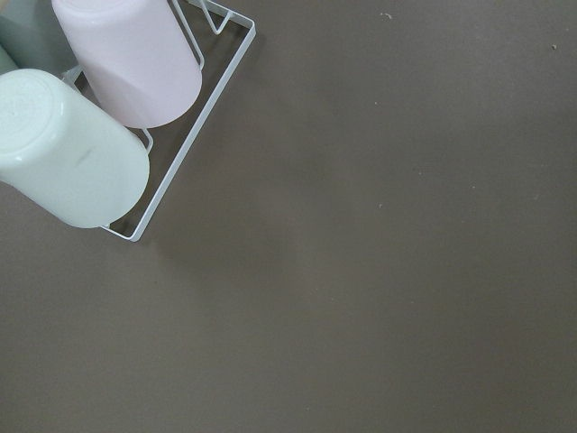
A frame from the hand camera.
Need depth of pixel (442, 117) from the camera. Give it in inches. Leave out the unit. 15.2
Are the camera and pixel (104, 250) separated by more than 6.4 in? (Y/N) Y
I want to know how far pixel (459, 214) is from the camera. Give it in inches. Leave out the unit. 14.5
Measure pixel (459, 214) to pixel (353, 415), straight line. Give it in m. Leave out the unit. 0.192
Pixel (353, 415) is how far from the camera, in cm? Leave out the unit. 33.7
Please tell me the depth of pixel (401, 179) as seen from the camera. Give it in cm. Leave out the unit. 37.5
